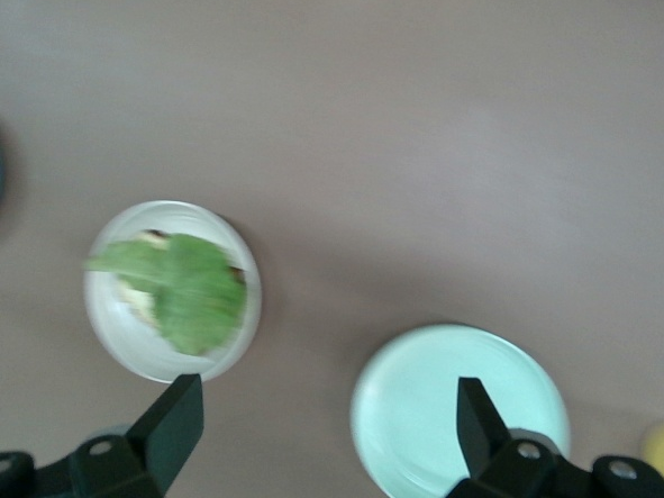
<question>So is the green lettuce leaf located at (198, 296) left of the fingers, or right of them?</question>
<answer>left</answer>
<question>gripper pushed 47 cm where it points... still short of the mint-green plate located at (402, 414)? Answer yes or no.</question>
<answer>no</answer>
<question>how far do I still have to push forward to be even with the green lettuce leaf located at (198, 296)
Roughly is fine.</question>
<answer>29 cm</answer>
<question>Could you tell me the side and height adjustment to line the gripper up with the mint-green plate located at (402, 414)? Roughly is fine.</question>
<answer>right by 5 cm, down by 16 cm</answer>
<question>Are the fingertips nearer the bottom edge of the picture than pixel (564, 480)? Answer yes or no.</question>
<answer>no</answer>
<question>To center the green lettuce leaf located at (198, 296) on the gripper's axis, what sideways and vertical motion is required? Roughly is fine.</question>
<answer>left by 16 cm, down by 4 cm</answer>
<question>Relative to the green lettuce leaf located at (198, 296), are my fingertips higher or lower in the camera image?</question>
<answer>lower</answer>
